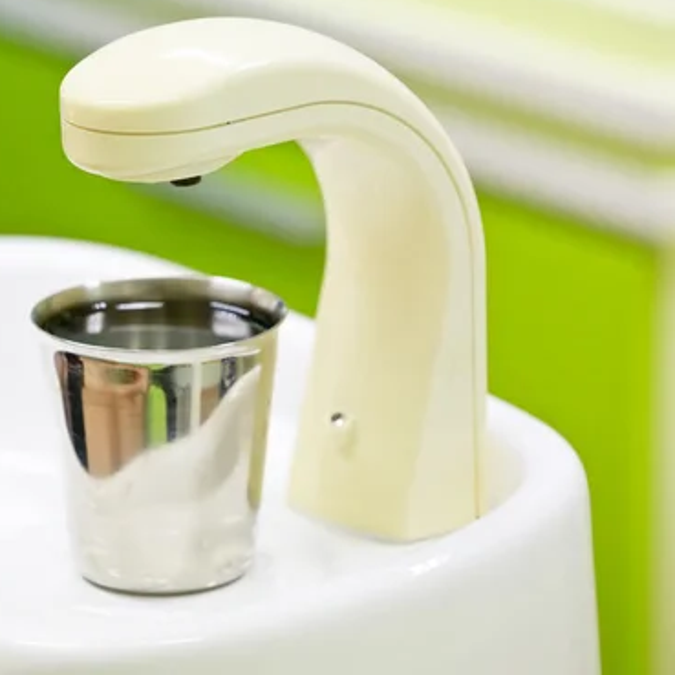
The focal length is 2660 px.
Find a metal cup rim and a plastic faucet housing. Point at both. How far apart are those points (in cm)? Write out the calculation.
Metal cup rim: pixel (161, 293), depth ~ 78.6 cm
Plastic faucet housing: pixel (375, 249), depth ~ 76.0 cm
Offset in the image plane ~ 6.2 cm
Depth offset = 78.6 - 76.0 = 2.6 cm
Distance = sqrt(offset in the image plane**2 + depth offset**2) = sqrt(6.2**2 + 2.6**2) = 6.7 cm
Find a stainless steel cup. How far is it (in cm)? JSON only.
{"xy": [163, 427], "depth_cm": 73.3}
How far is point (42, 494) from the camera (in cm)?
86.4
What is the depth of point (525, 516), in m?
0.726
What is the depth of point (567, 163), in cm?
86.4
